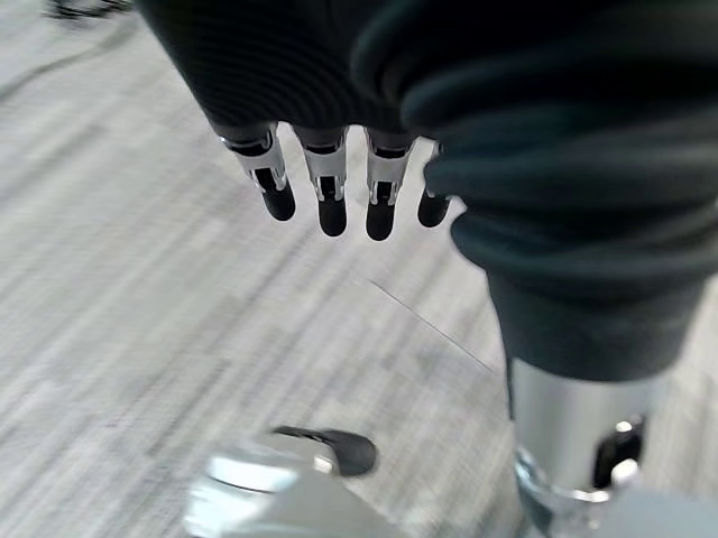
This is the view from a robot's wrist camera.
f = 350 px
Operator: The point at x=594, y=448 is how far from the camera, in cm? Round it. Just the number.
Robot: 9
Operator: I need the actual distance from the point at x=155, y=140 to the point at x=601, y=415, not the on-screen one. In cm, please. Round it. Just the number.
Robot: 74
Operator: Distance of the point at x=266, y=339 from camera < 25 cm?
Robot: nope
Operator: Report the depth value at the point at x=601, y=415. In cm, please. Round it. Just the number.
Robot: 8
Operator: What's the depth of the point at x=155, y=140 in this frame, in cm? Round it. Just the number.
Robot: 61
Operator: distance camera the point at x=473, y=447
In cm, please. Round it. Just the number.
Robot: 56
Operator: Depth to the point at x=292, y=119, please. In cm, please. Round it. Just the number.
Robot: 8
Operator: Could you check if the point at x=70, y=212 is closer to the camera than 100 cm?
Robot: yep
